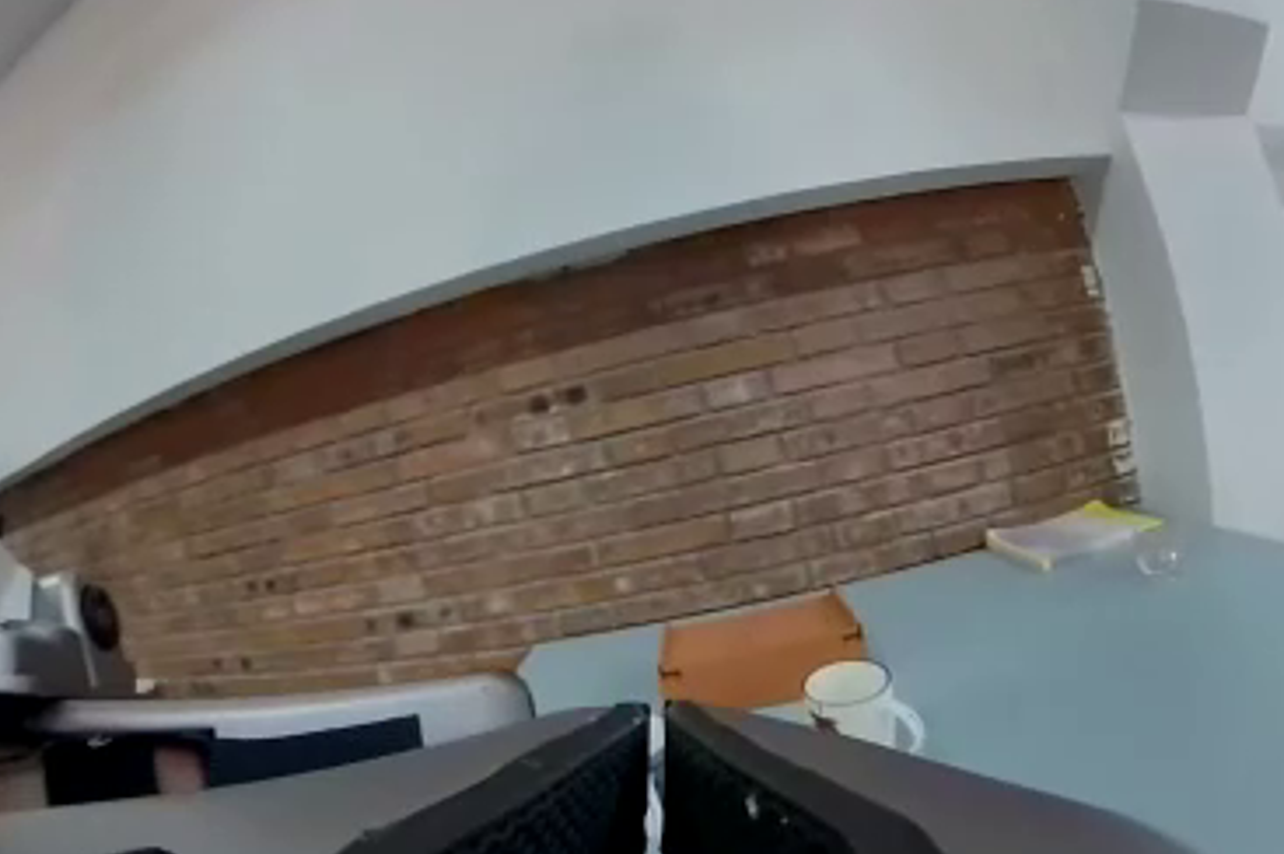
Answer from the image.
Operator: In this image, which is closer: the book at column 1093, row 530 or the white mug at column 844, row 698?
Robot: white mug
